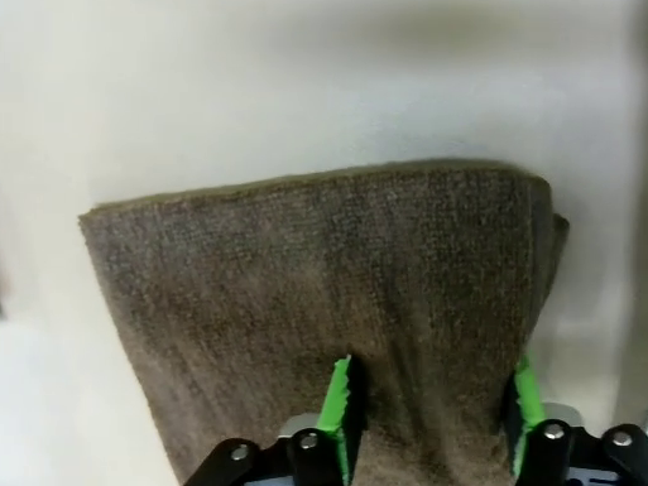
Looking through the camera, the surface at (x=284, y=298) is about 14 centimeters away.
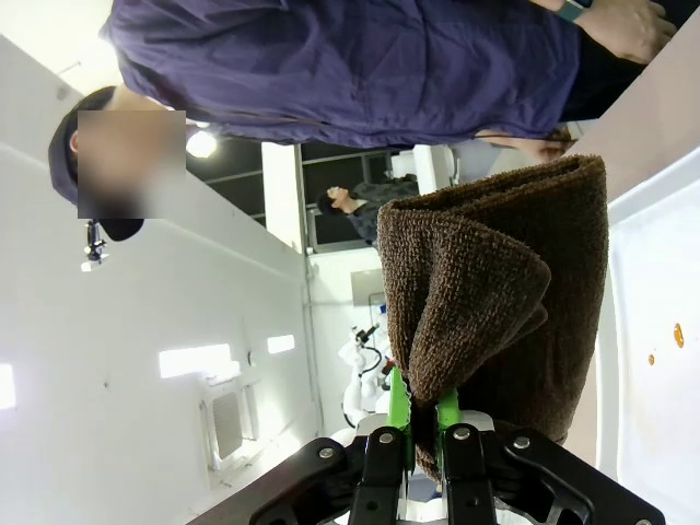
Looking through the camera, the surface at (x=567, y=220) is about 11 centimeters away.
